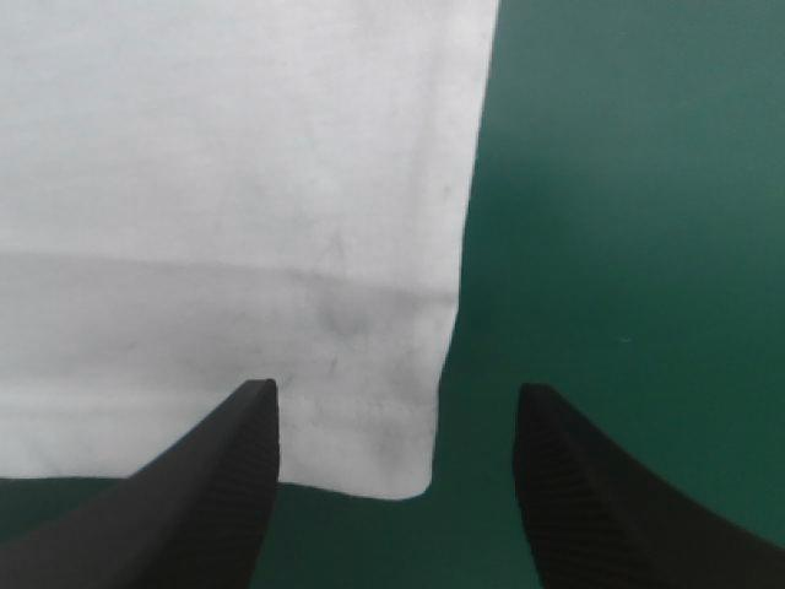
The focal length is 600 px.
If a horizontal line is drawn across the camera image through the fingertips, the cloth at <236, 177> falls above it.
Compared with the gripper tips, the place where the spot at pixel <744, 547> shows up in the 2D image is lower.
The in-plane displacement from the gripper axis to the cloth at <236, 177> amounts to 3 centimeters to the left and 5 centimeters up.
